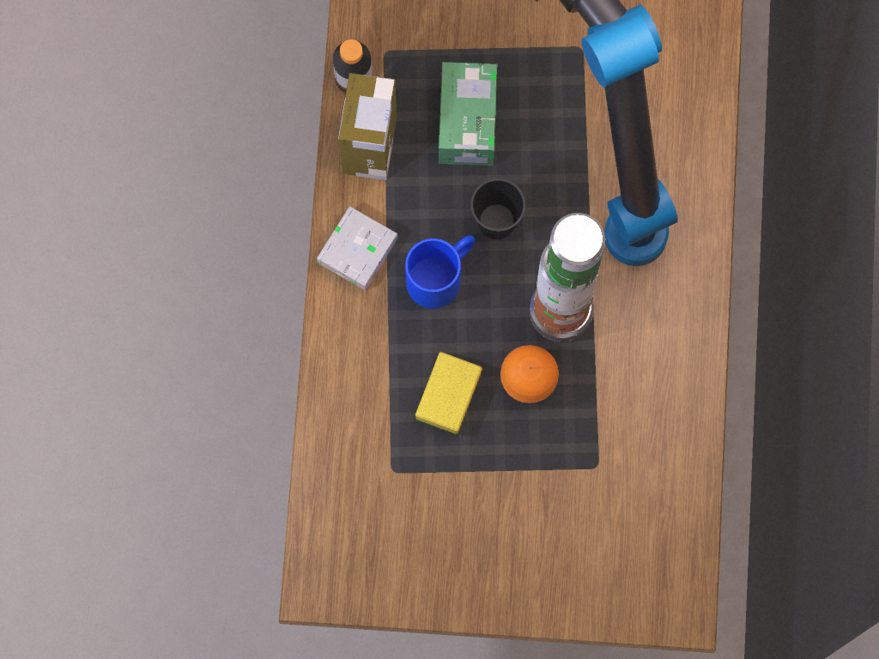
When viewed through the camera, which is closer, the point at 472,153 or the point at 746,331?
the point at 472,153

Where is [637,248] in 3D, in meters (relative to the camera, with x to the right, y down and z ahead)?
(0.266, -0.109, 3.350)

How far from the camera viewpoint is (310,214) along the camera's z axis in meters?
4.05

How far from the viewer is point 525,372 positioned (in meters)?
3.27

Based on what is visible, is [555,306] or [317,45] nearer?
[555,306]

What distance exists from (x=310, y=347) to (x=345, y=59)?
388 millimetres

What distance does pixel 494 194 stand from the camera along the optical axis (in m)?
3.36

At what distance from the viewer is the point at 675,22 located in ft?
11.35

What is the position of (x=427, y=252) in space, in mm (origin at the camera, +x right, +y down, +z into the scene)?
(-17, -103, 3349)

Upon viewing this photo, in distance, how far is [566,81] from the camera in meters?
3.44

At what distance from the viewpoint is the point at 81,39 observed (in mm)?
4123

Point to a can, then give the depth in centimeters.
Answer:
[575,250], 299.4 centimeters

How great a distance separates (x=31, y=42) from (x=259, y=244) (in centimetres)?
51.6

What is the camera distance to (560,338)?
333.0 cm

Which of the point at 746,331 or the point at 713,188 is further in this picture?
the point at 746,331

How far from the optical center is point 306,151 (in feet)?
13.38

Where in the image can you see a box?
(367, 126)

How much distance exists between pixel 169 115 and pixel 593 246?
128.8cm

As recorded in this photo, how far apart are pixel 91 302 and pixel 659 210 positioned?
1154 mm
